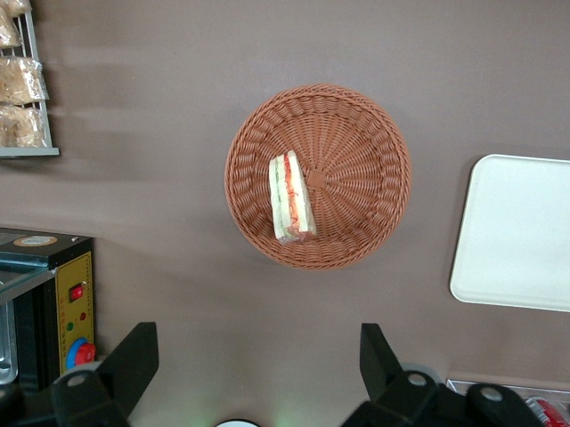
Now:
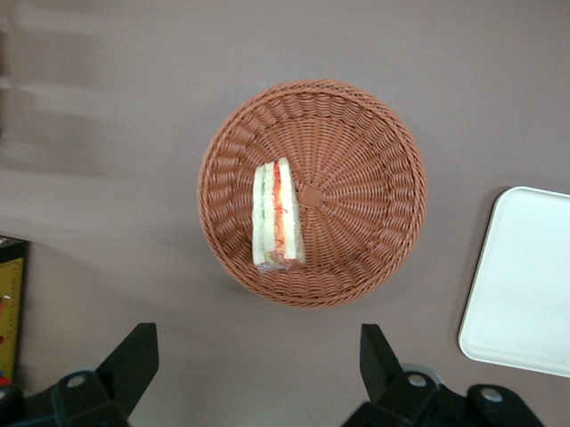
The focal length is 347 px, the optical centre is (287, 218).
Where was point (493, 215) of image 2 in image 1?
[471, 180]
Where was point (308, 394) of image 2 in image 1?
[329, 341]
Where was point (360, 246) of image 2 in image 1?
[361, 217]
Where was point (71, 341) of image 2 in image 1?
[135, 314]
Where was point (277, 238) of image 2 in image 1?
[292, 216]
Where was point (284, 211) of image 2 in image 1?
[296, 194]
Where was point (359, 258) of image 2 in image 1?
[361, 226]
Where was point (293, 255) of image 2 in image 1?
[306, 228]
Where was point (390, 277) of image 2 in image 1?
[388, 239]
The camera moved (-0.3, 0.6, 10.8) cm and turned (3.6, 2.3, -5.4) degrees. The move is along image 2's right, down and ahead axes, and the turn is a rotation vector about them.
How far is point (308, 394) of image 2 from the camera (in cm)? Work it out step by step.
In image 1: (329, 341)
Lens distortion: small
Without the rotation = (329, 341) rotated by (-3.6, -2.3, 5.4) degrees = (303, 368)
Disparity in y = 368 - 394 = -26 px
Pixels from centre = 368 - 218 = 150 px
Depth = (focal length · move down - pixels from centre · move ahead) / disparity = (347 · 0.6 - 150 · 10.8) / (-26) = (208.2 - 1620) / (-26) = -1411.8 / (-26) = 54.3 cm
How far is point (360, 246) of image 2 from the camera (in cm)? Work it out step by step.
In image 1: (361, 217)
Lens distortion: small
Without the rotation = (361, 217) rotated by (-3.6, -2.3, 5.4) degrees = (345, 245)
Disparity in x = 345 - 360 = -15 px
Pixels from centre = 345 - 287 = 58 px
Depth = (focal length · move right - pixels from centre · move ahead) / disparity = (347 · (-0.3) - 58 · 10.8) / (-15) = (-104.1 - 626.4) / (-15) = -730.5 / (-15) = 48.7 cm
